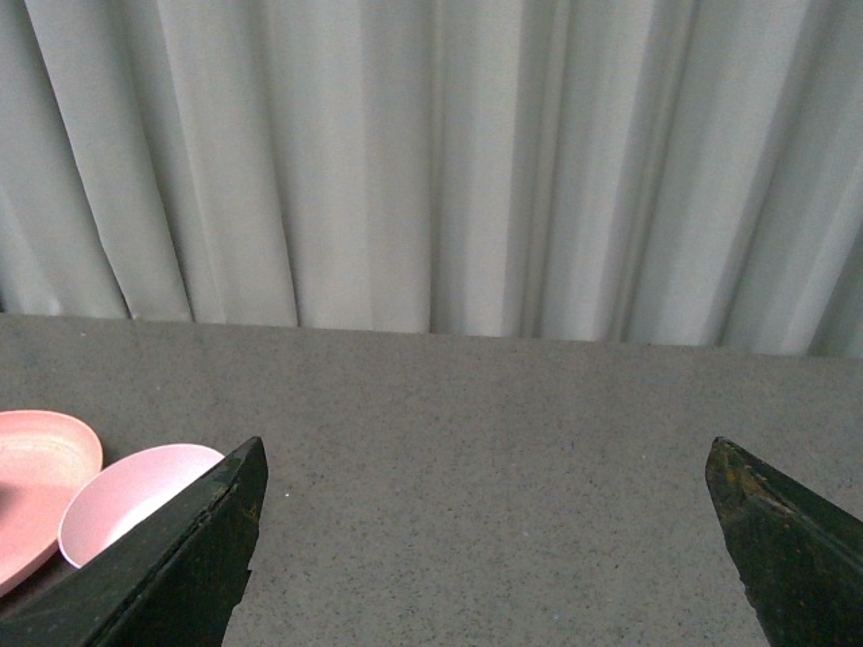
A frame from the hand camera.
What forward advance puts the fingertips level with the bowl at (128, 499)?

roughly 9.0 in

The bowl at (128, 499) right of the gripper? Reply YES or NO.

NO

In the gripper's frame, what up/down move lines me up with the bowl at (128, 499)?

down 10.5 in

